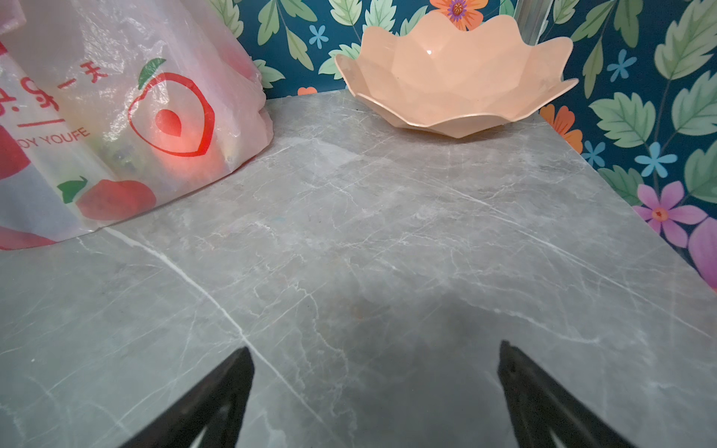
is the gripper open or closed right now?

it's open

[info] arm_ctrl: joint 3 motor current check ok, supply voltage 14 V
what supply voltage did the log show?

the log showed a supply voltage of 14 V.

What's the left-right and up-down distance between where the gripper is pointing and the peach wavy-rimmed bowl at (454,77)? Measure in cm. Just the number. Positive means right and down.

[+11.6, -9.3]

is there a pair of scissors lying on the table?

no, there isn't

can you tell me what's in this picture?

a grey marble-look tabletop with a peach petal-edged bowl and a fruit-printed plastic bag on it, against flowery wallpaper, with two dark gripper fingers at the bottom.

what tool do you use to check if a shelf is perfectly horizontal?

a spirit level

